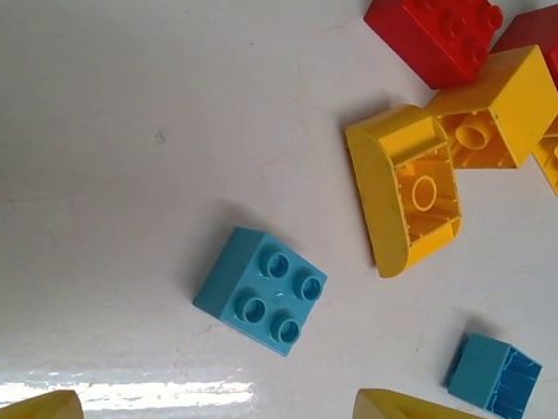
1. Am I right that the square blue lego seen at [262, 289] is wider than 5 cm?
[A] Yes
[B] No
B
